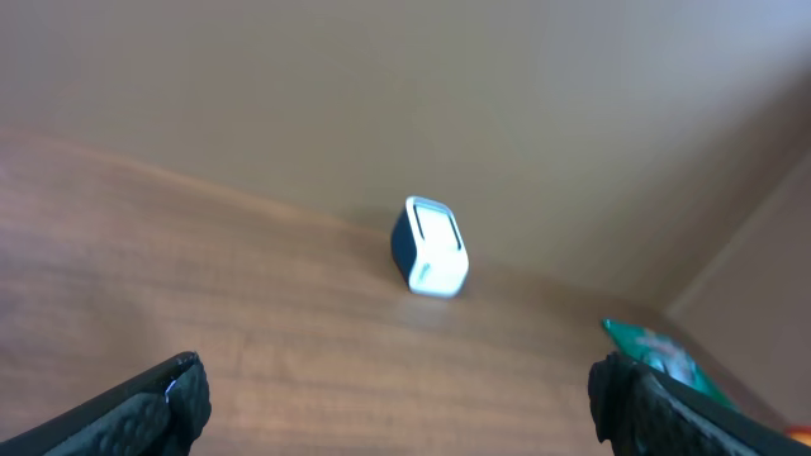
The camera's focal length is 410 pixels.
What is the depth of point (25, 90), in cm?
47.4
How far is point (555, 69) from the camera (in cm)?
61.4
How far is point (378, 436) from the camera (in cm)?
34.2
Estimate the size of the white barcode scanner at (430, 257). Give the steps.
True size ~ 14.3 cm
Opposite edges: (430, 200), (430, 294)
Size in pixels = 294 - 200 = 94 px
